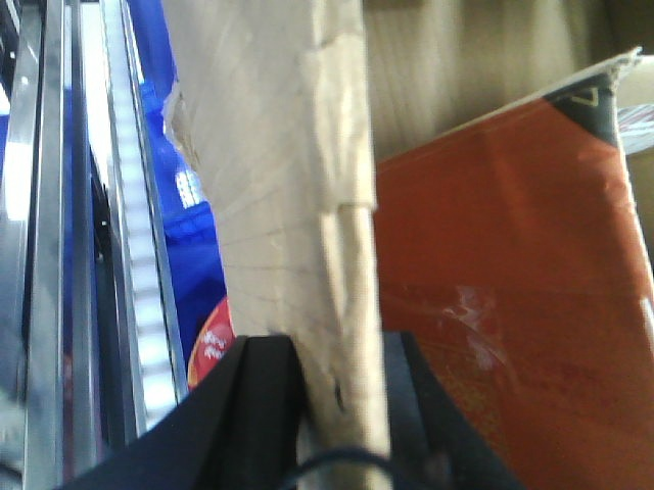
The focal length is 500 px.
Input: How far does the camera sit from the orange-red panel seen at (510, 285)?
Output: about 17.8 centimeters
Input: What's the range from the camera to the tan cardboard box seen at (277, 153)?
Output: about 9.9 centimeters
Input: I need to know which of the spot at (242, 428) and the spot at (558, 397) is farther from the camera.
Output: the spot at (558, 397)
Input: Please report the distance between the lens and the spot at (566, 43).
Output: about 33.9 centimeters
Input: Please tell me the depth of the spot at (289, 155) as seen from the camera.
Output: about 9.1 centimeters
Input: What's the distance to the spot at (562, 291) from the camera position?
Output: about 15.5 centimeters
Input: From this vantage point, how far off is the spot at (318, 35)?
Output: about 7.4 centimeters
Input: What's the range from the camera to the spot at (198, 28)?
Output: about 15.0 centimeters
